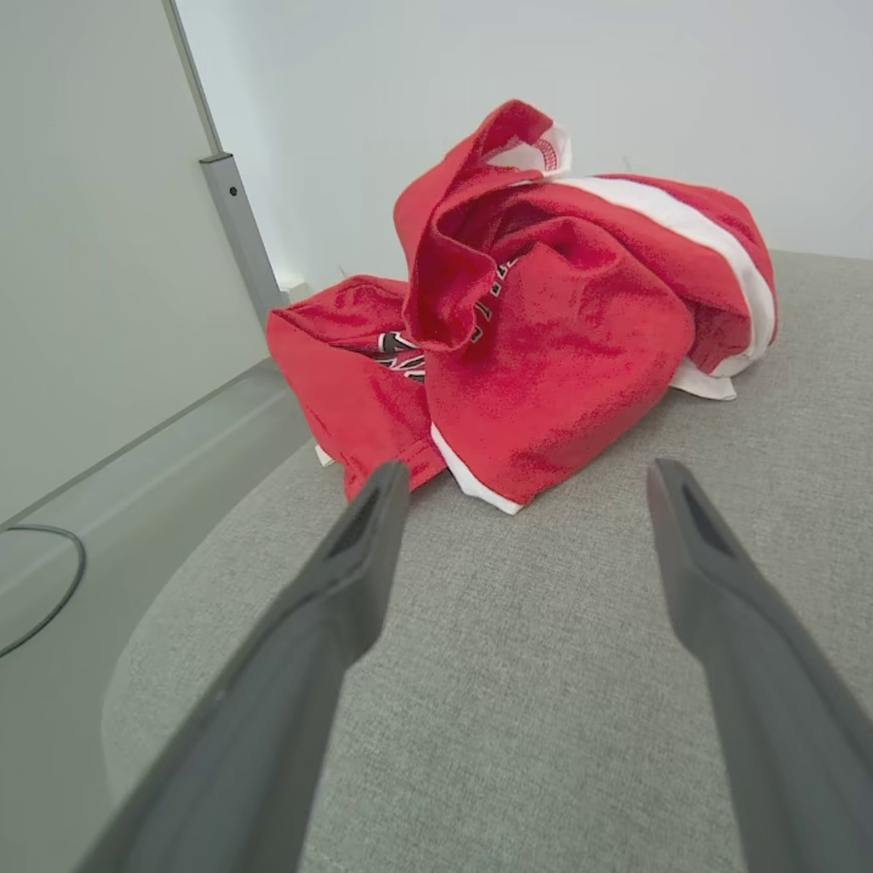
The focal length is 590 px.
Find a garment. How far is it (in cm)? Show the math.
Location: (585, 299)
Endpoints: (444, 158), (599, 453)
Apparent span = sqrt((599 - 444)^2 + (453 - 158)^2) = 333 px
Physical span: about 13.6 cm
Distance = focal length * physical span / apparent span = 590 * 13.6 / 333 = 24.1 cm
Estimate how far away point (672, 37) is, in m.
0.56
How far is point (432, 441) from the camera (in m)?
0.27
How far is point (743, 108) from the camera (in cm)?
57.2
